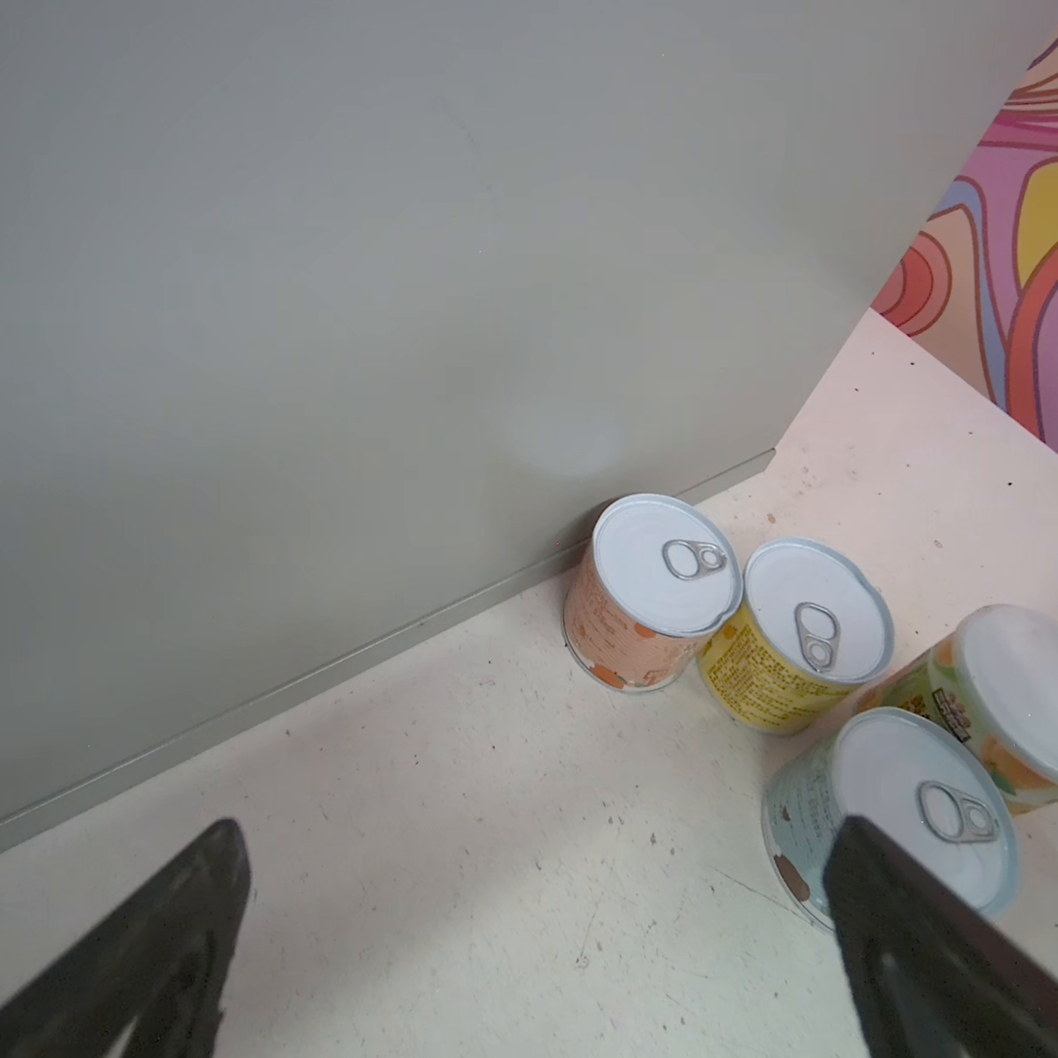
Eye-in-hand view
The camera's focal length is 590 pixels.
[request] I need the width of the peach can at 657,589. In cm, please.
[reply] 6.5 cm
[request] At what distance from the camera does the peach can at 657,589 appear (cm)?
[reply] 27.3 cm
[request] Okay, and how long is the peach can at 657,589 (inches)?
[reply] 3.7 in
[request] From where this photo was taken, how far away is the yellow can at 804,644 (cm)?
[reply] 27.2 cm
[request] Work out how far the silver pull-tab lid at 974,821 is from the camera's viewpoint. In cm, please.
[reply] 23.8 cm
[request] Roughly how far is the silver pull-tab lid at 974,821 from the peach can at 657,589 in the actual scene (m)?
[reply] 0.151 m
